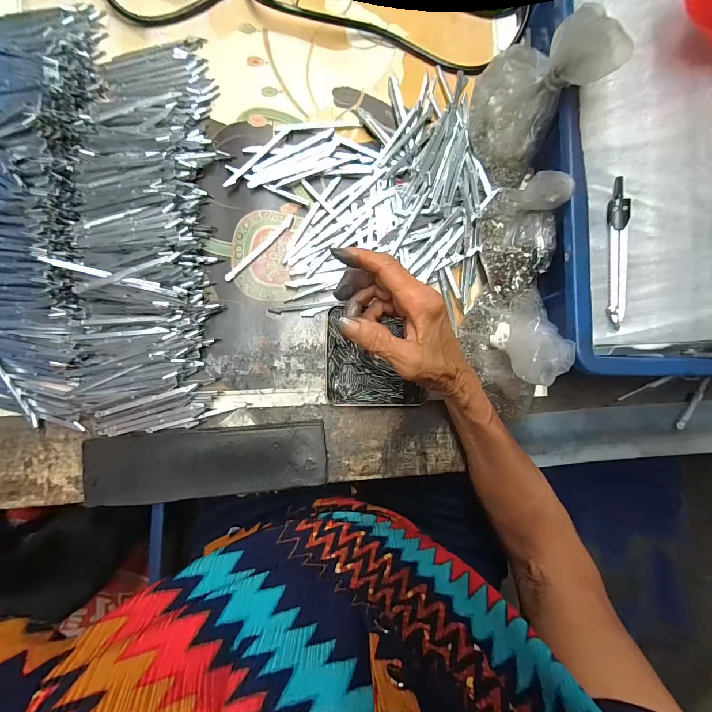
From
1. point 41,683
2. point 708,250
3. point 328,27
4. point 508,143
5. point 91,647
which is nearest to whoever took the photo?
point 41,683

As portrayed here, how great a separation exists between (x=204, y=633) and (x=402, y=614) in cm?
13.0

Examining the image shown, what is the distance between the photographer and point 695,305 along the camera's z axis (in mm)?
246

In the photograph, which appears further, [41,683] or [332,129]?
[332,129]

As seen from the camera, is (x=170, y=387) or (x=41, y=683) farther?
(x=170, y=387)

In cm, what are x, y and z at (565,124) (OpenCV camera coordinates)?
(17.6, -19.5, 27.4)

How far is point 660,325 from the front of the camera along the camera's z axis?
25.3 centimetres

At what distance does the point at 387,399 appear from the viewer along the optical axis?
32.2cm

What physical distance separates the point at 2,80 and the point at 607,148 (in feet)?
1.717

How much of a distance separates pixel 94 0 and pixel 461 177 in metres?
0.417

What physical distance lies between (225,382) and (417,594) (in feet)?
0.788

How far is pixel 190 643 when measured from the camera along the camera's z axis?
0.648 ft

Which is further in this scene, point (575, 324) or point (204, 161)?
point (204, 161)

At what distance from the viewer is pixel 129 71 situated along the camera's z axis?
32.7 centimetres

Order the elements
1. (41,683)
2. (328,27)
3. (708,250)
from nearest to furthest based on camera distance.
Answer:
(41,683) → (708,250) → (328,27)

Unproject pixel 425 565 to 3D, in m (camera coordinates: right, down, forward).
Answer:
(0.059, 0.179, 0.291)

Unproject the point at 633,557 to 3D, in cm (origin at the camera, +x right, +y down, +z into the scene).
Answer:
(69.9, 50.8, 85.3)

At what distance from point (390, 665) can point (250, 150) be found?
0.426m

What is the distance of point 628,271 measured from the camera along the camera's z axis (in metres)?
0.261

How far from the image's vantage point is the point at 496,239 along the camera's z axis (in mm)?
303

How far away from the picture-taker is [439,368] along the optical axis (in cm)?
23.9

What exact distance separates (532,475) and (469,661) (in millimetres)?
139

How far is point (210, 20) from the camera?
0.342 m
